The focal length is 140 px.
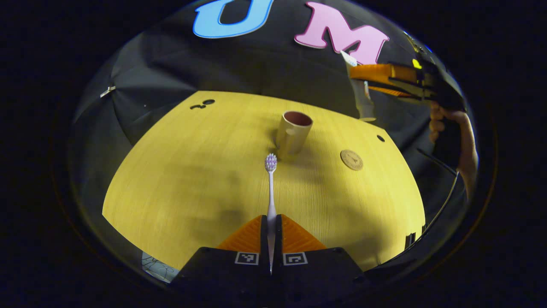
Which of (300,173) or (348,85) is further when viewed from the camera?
(348,85)

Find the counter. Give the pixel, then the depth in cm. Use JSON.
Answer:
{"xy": [192, 171], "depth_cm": 26.7}

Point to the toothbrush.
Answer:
(270, 188)

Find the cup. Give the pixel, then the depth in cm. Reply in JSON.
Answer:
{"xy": [292, 133], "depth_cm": 26.4}

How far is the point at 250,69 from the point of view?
437mm

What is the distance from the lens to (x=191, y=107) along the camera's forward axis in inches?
17.18

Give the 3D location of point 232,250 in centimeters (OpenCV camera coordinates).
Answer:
(-2.4, 6.3, 6.1)

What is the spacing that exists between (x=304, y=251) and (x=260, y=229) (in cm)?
4.8

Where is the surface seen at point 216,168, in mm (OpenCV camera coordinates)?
(-124, 26, 286)

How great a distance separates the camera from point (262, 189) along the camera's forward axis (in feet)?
0.896

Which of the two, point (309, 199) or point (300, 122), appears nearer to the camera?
point (309, 199)

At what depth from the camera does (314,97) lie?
1.777 ft

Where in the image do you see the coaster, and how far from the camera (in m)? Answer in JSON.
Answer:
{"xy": [352, 159], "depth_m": 0.391}

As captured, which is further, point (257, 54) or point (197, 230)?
point (257, 54)

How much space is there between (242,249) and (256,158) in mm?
266

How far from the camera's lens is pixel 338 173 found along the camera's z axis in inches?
13.45

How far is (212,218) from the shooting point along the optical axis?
0.210 m

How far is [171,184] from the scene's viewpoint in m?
0.232

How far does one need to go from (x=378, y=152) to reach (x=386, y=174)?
13.2cm

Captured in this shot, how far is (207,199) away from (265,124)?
0.307 metres

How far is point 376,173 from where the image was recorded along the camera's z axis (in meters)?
0.375
